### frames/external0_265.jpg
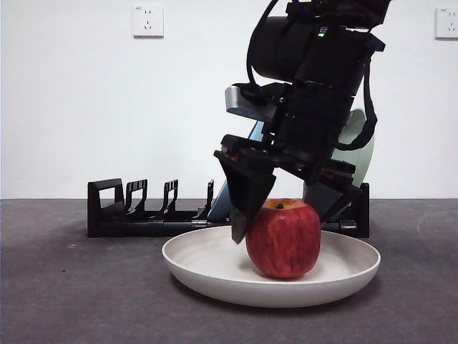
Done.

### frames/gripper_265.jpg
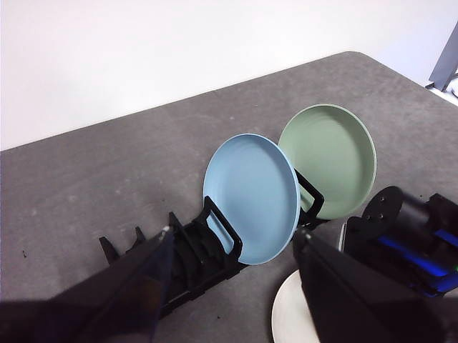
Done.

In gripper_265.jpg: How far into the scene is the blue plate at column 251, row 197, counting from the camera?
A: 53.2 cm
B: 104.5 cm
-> A
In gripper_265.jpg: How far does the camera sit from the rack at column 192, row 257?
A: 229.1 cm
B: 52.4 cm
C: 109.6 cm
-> B
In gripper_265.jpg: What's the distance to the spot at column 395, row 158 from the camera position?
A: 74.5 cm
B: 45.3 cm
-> A
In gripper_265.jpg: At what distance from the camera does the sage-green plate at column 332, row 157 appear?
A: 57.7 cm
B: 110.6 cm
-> A
